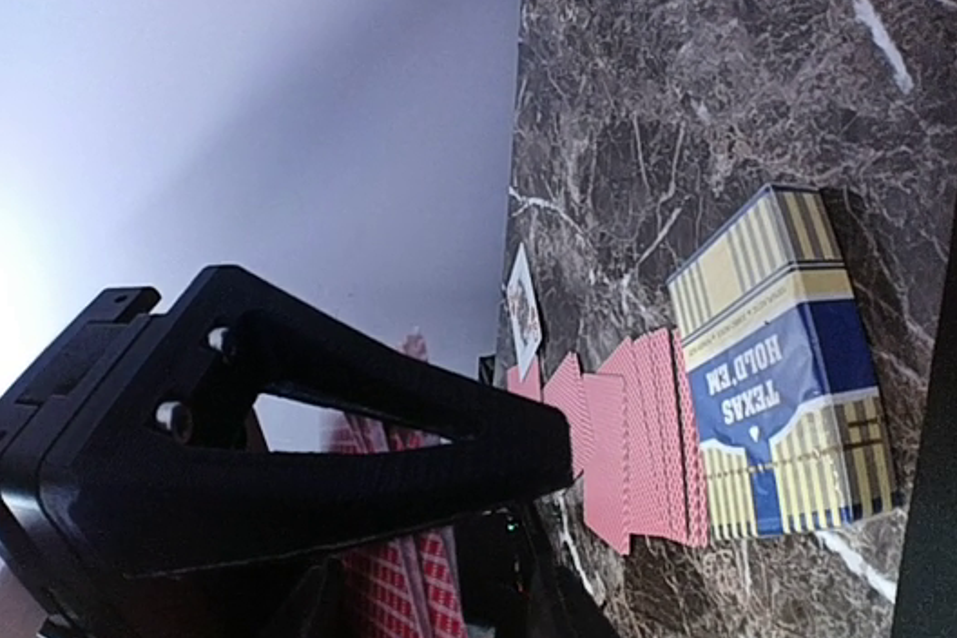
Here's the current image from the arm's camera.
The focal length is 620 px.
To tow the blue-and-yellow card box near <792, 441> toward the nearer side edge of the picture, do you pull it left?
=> No.
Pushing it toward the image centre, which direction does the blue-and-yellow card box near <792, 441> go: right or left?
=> Left.
